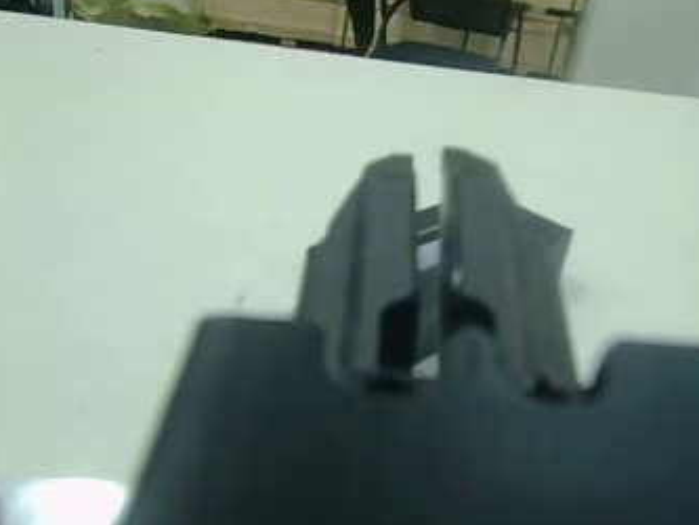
[INFO] farther object (the spot at pixel (101, 114) | the spot at pixel (368, 34)): spot at pixel (368, 34)
[INFO] the spot at pixel (429, 19) depth value (cm): 222.6
[INFO] camera-to-spot at pixel (586, 24) distance (cm): 220.0
[INFO] lens-to-spot at pixel (580, 242) distance (cm): 31.2
